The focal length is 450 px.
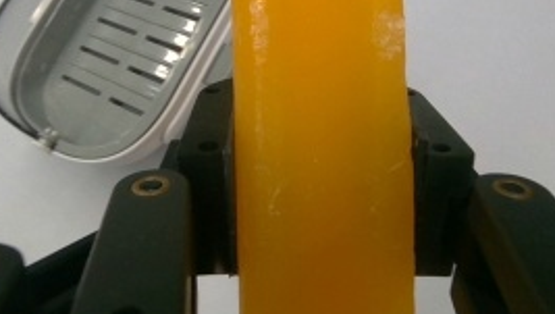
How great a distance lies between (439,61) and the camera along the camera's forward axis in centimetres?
23.8

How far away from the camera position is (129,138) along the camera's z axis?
182 mm

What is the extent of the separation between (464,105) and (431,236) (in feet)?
0.56

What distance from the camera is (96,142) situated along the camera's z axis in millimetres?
197

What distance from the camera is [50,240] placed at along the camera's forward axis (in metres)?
0.23

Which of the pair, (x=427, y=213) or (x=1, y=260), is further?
(x=427, y=213)

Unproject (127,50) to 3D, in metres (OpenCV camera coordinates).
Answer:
(-0.070, -0.049, 0.207)

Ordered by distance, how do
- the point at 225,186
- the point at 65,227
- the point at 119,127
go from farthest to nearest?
the point at 65,227 > the point at 119,127 > the point at 225,186

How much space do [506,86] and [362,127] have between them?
189 millimetres

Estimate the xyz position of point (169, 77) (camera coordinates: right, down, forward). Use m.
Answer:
(-0.044, -0.032, 0.183)

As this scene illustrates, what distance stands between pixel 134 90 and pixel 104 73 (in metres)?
0.02

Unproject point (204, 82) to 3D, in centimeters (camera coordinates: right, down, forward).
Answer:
(-3.1, -3.2, 19.1)

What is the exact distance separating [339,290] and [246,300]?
0.057ft

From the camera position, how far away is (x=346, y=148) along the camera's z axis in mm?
82

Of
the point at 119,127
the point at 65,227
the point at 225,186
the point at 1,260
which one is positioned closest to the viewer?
the point at 1,260

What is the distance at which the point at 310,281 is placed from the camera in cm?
8.2

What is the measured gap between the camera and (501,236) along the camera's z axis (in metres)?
0.07

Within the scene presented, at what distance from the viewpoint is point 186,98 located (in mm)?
186

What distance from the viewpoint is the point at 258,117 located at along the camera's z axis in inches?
3.26

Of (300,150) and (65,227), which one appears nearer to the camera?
(300,150)

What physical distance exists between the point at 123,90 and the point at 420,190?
156mm

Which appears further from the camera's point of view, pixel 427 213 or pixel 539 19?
pixel 539 19
